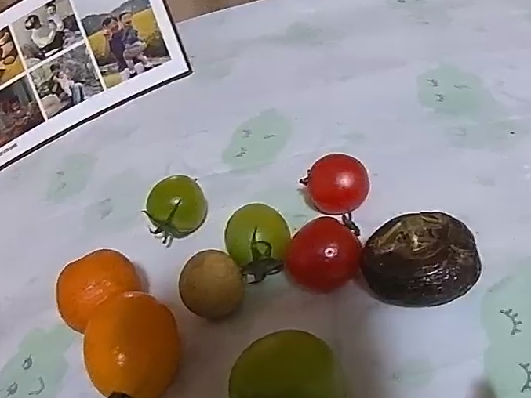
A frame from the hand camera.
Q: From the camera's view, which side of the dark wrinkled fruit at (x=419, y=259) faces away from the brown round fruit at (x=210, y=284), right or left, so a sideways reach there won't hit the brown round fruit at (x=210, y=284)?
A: right
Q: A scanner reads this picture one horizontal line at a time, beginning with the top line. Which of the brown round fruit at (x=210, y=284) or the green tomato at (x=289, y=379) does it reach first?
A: the brown round fruit
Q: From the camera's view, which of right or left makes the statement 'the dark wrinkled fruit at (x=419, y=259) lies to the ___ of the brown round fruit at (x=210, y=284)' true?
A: right
